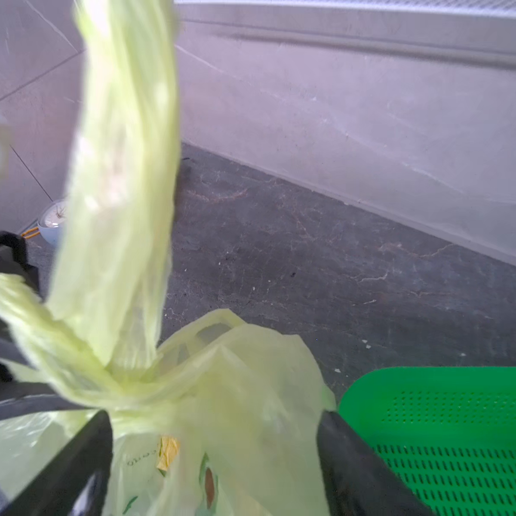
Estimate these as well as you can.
Operator: What's the approach-axis offset to the green basket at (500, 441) from the fingertips? In centimeters, please. Roughly is fine.
Robot: That'd be 13 centimetres.
Operator: How far left/right must the TCP travel to sit in line with the green basket? In centimeters, please. Roughly is fine.
Robot: That's 28 centimetres right.
Operator: Determine, in the wrist camera frame, whether the TCP must shift up or down to point straight at the green basket.
Robot: Down from the camera's view.
